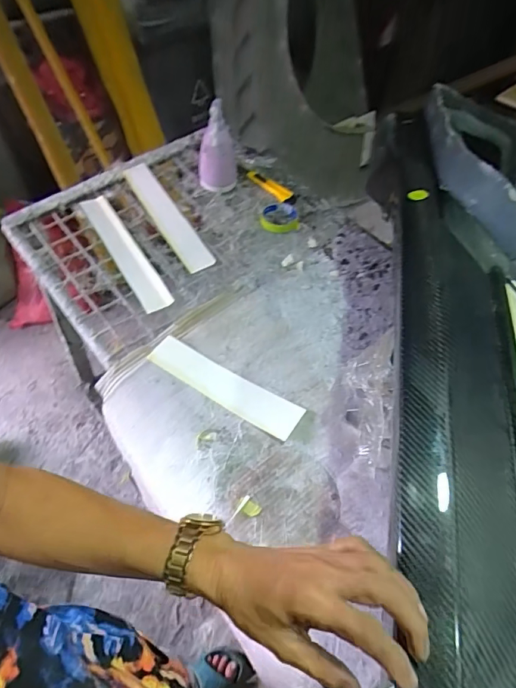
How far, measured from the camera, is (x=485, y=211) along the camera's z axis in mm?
565

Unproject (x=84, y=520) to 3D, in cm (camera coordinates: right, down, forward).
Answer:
(-14.5, 14.7, 37.6)

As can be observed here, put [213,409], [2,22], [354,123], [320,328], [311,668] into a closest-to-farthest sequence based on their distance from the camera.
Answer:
1. [311,668]
2. [213,409]
3. [320,328]
4. [2,22]
5. [354,123]

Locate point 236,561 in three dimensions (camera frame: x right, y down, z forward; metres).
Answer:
(-0.016, 0.163, 0.339)

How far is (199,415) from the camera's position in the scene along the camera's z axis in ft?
2.41

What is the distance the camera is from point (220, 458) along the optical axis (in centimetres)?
70.2

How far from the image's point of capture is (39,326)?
1.80 m

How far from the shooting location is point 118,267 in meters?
0.93

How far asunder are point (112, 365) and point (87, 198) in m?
0.44

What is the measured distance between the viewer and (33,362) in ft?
5.50

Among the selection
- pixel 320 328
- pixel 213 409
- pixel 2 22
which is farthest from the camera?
pixel 2 22

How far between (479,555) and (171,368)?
1.797 ft

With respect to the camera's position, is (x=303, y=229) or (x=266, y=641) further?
(x=303, y=229)

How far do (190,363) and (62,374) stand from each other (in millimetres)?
1041

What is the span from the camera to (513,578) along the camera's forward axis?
0.36 metres

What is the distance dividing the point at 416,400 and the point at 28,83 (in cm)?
155.2

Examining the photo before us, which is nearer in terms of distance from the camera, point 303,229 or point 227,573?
point 227,573

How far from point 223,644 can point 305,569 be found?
1.05 meters

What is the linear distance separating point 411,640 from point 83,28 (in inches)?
68.23

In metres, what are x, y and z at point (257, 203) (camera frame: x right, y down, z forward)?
(-0.002, -0.325, 1.047)

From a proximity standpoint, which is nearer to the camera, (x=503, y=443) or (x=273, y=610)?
(x=273, y=610)

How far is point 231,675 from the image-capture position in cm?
110.1

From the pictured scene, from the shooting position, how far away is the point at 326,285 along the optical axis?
90.1 centimetres
